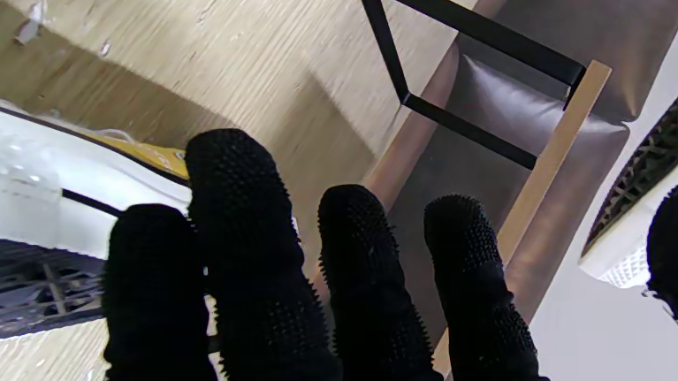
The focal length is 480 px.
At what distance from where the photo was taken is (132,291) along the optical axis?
3.50 inches

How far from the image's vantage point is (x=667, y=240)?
0.069m

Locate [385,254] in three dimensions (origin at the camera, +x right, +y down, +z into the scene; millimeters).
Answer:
(11, 14, 107)

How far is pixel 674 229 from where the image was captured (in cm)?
6.8

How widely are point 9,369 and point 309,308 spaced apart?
208mm

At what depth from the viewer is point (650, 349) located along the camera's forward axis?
39.8 cm

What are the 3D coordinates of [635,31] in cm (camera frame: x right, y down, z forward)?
(31.6, -17.1, 48.7)

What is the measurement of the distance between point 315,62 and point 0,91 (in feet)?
0.602

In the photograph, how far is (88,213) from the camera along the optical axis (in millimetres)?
123

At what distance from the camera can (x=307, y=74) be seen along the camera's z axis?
31.6cm

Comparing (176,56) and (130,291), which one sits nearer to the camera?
(130,291)

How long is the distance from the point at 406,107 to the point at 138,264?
440 millimetres

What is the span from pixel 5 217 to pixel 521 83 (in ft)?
1.627

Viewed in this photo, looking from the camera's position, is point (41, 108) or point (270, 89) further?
point (270, 89)

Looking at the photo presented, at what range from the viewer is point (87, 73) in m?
0.189

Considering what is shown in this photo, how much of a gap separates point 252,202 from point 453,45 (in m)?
0.497

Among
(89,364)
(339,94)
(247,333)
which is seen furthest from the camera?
(339,94)

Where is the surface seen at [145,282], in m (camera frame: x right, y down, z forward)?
(-0.033, 0.016, 0.089)

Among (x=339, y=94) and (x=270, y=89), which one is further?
(x=339, y=94)

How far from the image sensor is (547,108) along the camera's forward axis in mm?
492

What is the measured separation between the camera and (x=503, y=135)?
0.494 m

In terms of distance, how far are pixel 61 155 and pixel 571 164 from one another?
46.0 cm

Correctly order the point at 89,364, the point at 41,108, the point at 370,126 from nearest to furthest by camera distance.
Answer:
1. the point at 41,108
2. the point at 89,364
3. the point at 370,126
